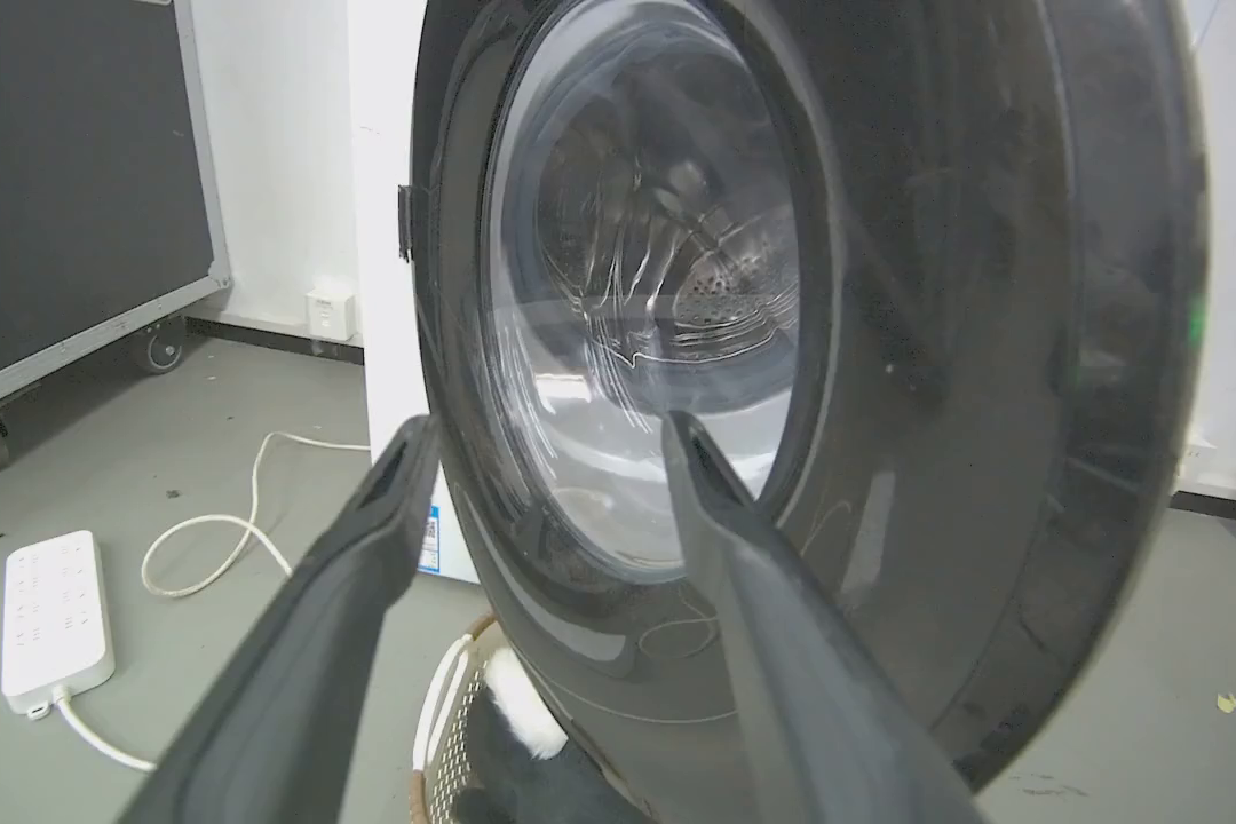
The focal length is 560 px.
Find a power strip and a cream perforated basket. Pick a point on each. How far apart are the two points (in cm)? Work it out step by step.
Power strip: pixel (57, 662), depth ~ 54.7 cm
Cream perforated basket: pixel (438, 753), depth ~ 43.1 cm
Difference across the image ~ 42.7 cm
Depth difference = 54.7 - 43.1 = 11.6 cm
Distance = sqrt(difference across the image**2 + depth difference**2) = sqrt(42.7**2 + 11.6**2) = 44.2 cm
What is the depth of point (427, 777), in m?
0.41
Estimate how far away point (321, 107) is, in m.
1.00
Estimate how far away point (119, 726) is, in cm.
53.3
